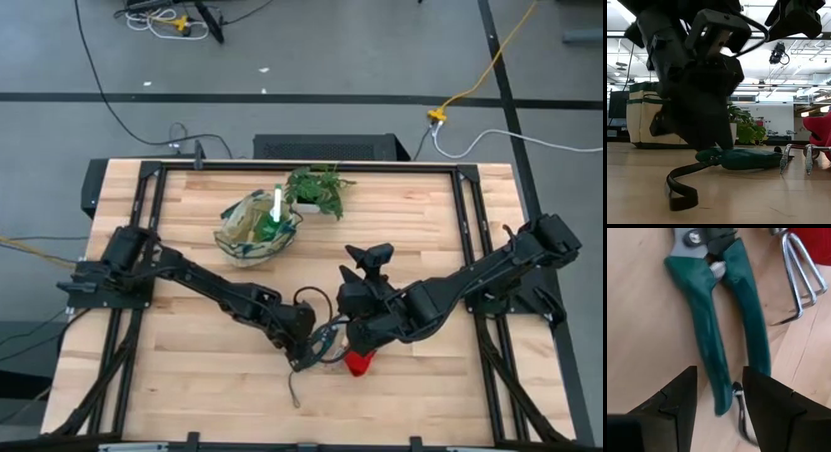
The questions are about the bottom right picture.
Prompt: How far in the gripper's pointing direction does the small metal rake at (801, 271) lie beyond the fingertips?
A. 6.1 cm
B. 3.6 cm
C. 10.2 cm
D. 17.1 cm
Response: A

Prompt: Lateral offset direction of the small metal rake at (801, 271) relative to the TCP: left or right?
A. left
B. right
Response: B

